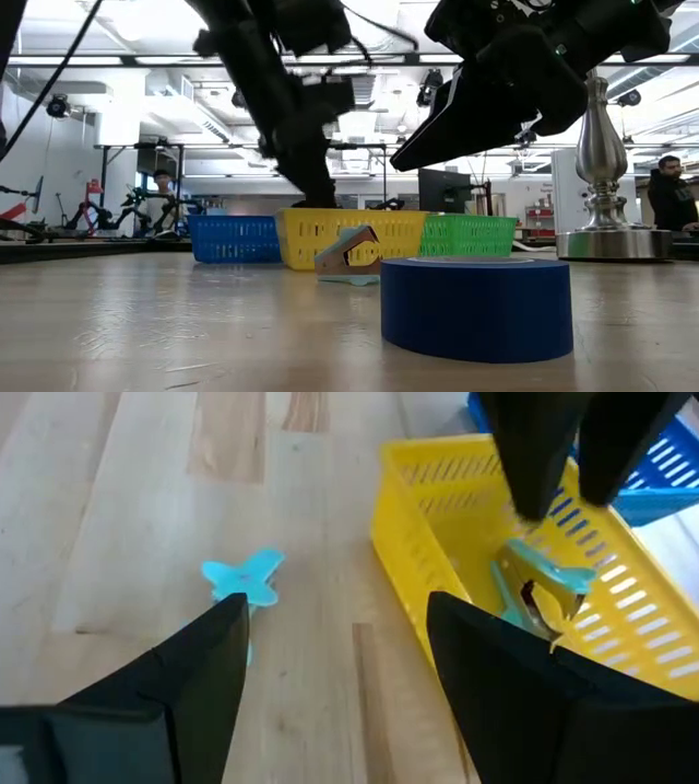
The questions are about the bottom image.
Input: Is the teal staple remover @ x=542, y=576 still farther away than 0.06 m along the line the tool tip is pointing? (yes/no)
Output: yes
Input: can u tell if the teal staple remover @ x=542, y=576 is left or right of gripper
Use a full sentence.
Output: To reach the teal staple remover @ x=542, y=576, the hand has to go right.
